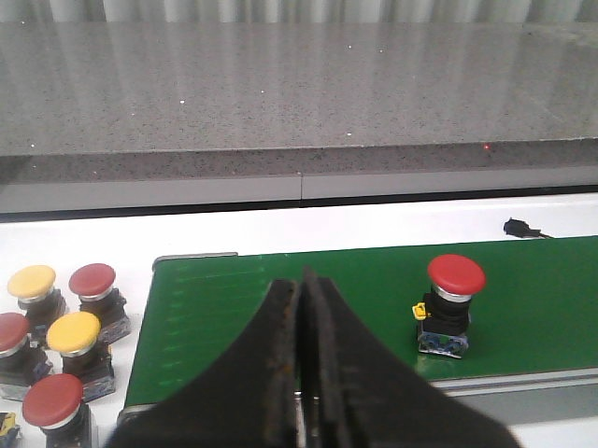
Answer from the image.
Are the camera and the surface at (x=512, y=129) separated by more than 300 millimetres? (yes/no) Yes
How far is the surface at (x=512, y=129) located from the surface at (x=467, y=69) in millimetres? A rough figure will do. ~234 millimetres
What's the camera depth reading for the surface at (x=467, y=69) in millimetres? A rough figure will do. Around 813 millimetres.
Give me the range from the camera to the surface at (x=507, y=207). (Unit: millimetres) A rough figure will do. I'd say 636 millimetres.
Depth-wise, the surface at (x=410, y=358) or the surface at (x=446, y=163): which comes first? Looks like the surface at (x=410, y=358).
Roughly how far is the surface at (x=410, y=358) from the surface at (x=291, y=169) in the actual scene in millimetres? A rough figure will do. Approximately 303 millimetres.
